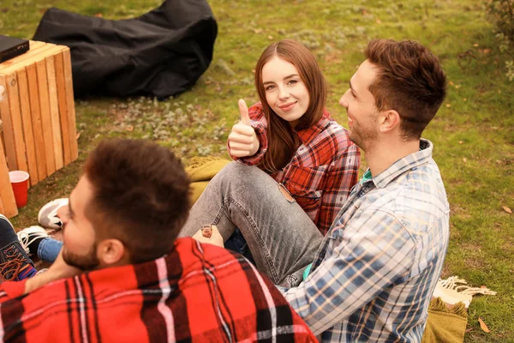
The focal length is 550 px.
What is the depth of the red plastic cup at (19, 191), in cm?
418.8
